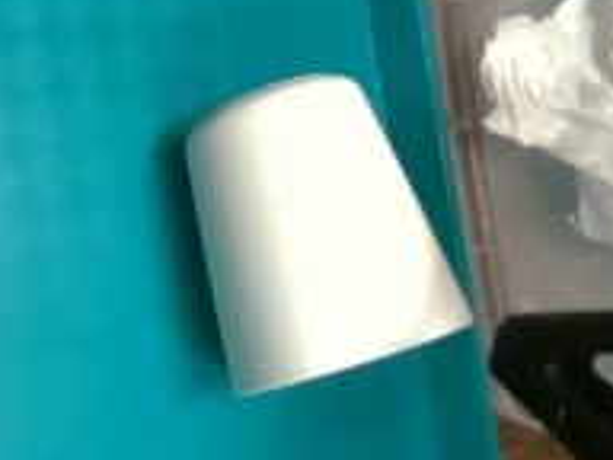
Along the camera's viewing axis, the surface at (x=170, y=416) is 339 millimetres out.
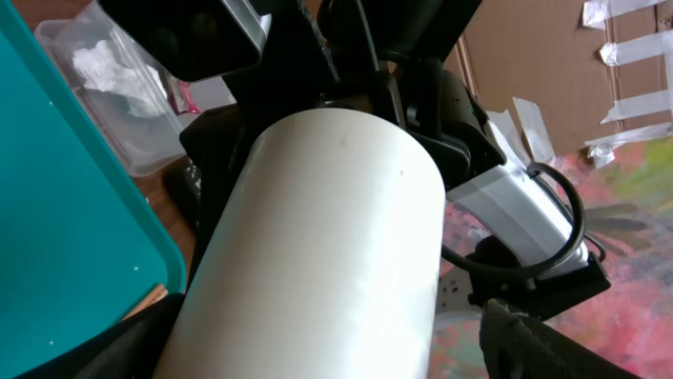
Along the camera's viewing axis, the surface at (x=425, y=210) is 99 millimetres out.
